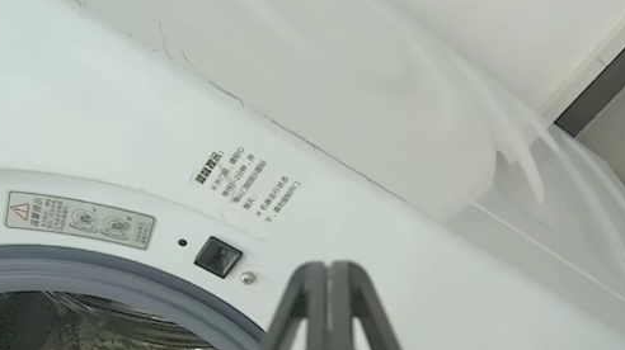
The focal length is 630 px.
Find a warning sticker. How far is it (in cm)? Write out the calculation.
Location: (34, 212)
Edge pixels: (7, 207), (152, 231)
Apparent span = sqrt((152 - 7)^2 + (231 - 207)^2) = 147 px
True span: about 8.3 cm
Distance = focal length * true span / apparent span = 630 * 8.3 / 147 = 35.6 cm
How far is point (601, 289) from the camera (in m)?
0.429
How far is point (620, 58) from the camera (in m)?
0.884
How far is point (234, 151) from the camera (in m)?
0.313
